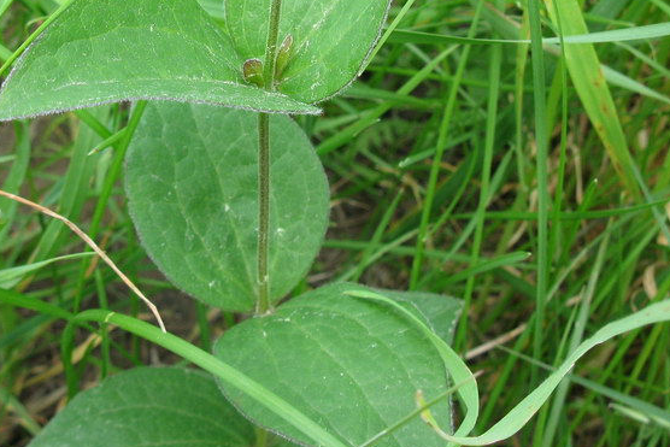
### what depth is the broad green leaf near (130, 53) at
about 27.6 cm

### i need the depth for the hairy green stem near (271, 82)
about 29.6 cm

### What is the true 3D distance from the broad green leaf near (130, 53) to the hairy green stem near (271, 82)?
about 3.3 cm

